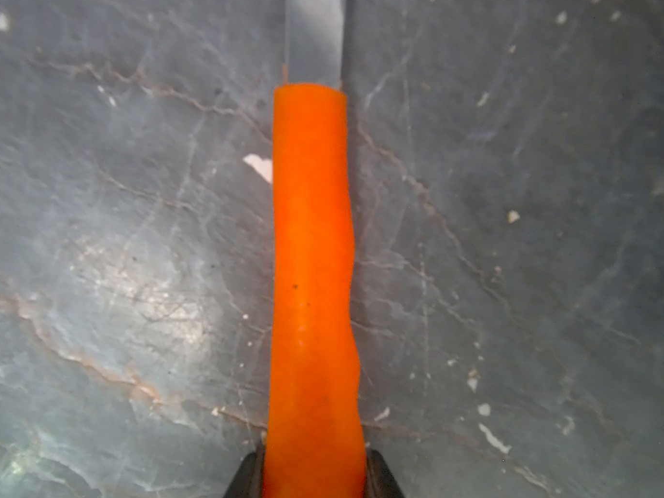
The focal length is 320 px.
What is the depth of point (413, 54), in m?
0.076
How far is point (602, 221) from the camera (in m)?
0.086
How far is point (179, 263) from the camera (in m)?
0.084
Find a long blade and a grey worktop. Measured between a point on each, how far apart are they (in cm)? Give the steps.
Long blade: at (314, 36), depth ≈ 7.4 cm
Grey worktop: at (59, 248), depth ≈ 8.1 cm
Difference in the image plane ≈ 7.8 cm
Depth difference = 8.1 - 7.4 = 0.7 cm
Distance = √(difference in the image plane² + depth difference²) = √(7.8² + 0.7²) = 7.8 cm
